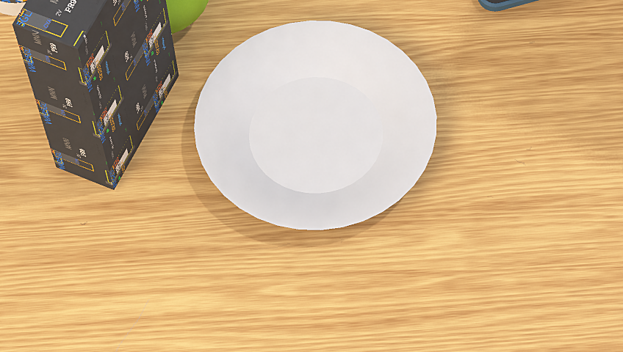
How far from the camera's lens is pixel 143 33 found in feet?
3.602

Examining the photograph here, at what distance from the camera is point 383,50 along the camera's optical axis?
117.3cm

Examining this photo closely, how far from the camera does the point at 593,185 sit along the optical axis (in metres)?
1.143

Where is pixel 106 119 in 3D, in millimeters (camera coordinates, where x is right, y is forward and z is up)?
(-119, 1092, 33)

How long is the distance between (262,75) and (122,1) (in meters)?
0.154

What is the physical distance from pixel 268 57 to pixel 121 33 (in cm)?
14.0

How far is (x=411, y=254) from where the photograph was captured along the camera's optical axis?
112.4cm

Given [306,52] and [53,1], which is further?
[306,52]

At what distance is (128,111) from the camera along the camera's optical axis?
3.684ft

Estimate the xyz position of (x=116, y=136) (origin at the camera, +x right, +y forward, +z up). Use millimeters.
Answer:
(-116, 1119, 23)

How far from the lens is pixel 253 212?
3.673 ft

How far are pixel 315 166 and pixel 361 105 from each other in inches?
2.00

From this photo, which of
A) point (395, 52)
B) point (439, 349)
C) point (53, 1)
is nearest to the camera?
point (53, 1)

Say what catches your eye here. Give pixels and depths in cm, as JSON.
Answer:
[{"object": "box", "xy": [97, 78], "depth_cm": 105.3}]

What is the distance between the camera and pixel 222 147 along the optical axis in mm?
1149

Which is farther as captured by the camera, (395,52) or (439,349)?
(395,52)

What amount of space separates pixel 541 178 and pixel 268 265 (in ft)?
0.574

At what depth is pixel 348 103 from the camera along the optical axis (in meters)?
1.171
